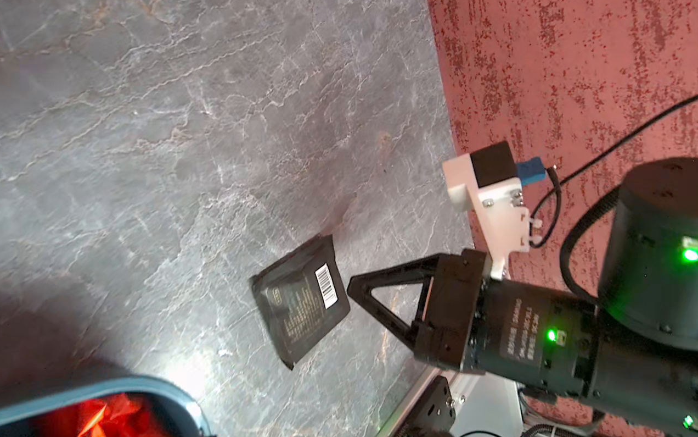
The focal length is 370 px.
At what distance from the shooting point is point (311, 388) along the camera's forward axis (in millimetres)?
320

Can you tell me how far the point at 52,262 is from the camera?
188mm

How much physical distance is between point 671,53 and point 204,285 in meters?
0.484

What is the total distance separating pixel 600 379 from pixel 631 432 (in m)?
0.548

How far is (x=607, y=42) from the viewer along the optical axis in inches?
16.75

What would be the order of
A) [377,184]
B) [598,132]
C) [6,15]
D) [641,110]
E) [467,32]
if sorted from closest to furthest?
1. [6,15]
2. [377,184]
3. [641,110]
4. [598,132]
5. [467,32]

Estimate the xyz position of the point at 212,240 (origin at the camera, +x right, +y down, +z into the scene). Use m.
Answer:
(-0.098, 0.015, 0.256)

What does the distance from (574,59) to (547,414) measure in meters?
0.548

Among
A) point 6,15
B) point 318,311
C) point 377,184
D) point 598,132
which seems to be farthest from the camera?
point 598,132

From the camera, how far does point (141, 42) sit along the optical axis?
22.5 cm

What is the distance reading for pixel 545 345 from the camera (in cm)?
20.6

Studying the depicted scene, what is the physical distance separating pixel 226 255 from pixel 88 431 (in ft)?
0.419

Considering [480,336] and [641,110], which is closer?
[480,336]

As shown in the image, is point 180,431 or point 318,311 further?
point 318,311

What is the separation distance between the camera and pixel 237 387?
0.873 feet

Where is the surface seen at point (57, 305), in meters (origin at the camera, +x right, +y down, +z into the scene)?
(-0.160, 0.045, 0.188)

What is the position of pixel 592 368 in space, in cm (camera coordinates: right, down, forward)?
(12.5, 7.3, 19.6)

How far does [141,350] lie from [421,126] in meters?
0.359

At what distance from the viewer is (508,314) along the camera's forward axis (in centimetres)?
21.7

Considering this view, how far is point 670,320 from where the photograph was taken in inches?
6.72

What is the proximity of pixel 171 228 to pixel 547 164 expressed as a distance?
1.536 feet

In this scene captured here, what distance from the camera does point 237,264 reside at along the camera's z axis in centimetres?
26.9

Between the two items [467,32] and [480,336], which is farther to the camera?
[467,32]
